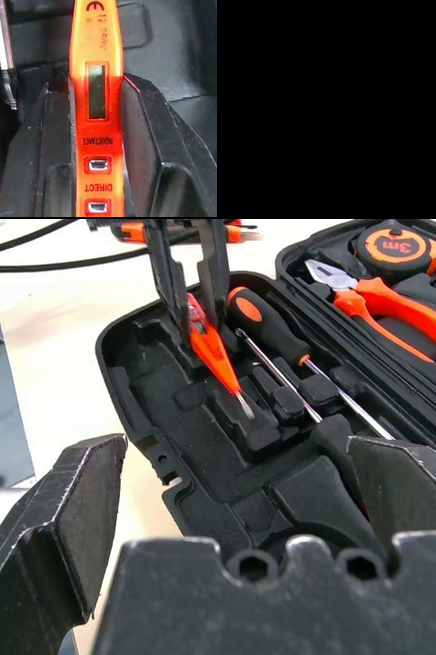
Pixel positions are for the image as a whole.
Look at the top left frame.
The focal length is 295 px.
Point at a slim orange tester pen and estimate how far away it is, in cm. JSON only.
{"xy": [92, 58], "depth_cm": 9.0}
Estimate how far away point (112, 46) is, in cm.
9.0
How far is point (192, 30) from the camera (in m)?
0.126
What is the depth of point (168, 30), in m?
0.126
